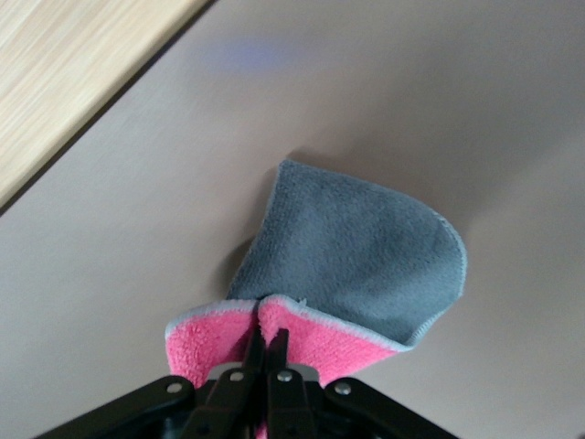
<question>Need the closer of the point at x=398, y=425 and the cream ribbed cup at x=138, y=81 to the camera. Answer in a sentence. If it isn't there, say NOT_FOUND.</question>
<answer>NOT_FOUND</answer>
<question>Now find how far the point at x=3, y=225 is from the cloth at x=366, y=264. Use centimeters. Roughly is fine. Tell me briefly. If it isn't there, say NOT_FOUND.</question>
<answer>Straight line: 19 centimetres.</answer>
